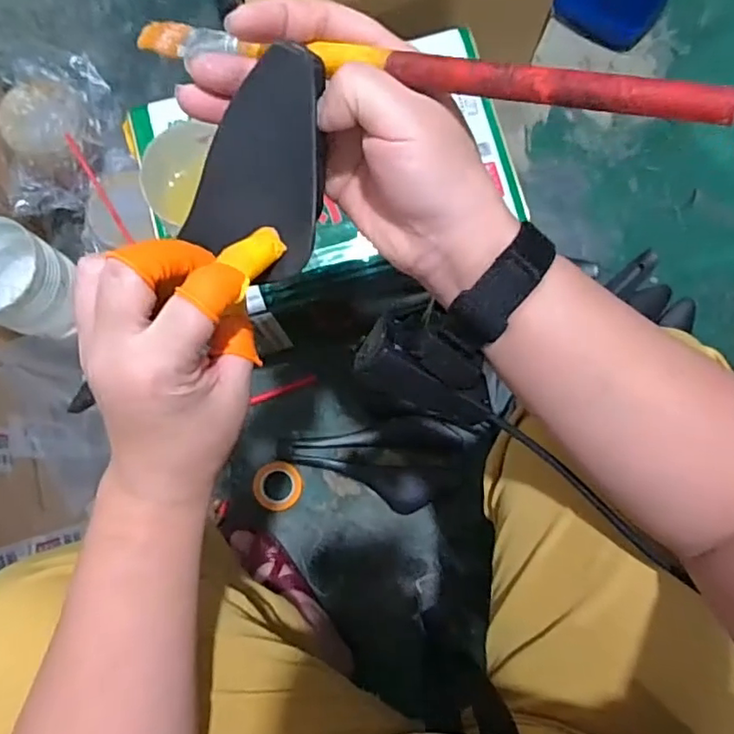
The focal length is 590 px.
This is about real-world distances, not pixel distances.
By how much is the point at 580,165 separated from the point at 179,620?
0.755m

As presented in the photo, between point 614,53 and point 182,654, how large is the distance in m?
0.908

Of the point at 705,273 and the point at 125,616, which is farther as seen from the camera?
the point at 705,273

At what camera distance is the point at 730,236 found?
80.9cm

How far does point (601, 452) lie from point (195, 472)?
19.9 centimetres

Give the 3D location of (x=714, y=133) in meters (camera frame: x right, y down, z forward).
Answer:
(0.493, -0.331, 0.821)

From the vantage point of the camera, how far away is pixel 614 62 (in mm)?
829

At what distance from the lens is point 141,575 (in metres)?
0.283

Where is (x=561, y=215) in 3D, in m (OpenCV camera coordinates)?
(0.259, -0.201, 0.774)

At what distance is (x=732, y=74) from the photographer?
0.804 m

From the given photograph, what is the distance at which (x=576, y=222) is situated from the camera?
0.789m

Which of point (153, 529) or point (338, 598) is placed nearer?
point (153, 529)

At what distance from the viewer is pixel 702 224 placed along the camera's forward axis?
2.601 feet

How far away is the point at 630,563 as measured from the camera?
13.22 inches

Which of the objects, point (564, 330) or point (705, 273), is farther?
point (705, 273)

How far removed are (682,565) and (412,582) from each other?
46.9cm

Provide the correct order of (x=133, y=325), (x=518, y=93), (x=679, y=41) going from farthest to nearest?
(x=679, y=41) → (x=133, y=325) → (x=518, y=93)

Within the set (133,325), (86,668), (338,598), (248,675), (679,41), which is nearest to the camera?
(133,325)

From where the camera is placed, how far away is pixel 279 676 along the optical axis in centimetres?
39.8

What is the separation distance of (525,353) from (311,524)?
0.537 metres

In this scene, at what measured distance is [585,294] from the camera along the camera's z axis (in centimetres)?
27.2

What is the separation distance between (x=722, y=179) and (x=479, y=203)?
0.752 m

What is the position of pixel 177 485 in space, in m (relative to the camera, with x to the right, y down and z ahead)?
(-0.092, 0.057, 0.285)
